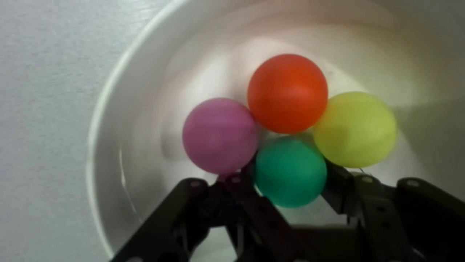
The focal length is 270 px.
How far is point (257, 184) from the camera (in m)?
0.149
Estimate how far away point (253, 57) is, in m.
0.148
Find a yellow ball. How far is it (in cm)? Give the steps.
Pixel: (354, 128)
Edges: (336, 164), (376, 97)
Span in pixels = √((376 - 336)² + (164 - 97)²) = 78 px
True span ≈ 3.8 cm
Distance = focal length · true span / span in pixels = 270 · 3.8 / 78 = 13.2 cm
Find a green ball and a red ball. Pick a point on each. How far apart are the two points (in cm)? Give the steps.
Green ball: at (291, 178), depth ≈ 13.6 cm
Red ball: at (288, 93), depth ≈ 12.3 cm
Gap across the image ≈ 4.1 cm
Depth gap = 13.6 - 12.3 = 1.3 cm
Total distance = √(gap across the image² + depth gap²) = √(4.1² + 1.3²) = 4.3 cm
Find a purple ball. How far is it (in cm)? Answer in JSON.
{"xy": [220, 135], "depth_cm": 13.4}
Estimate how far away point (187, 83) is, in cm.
15.9
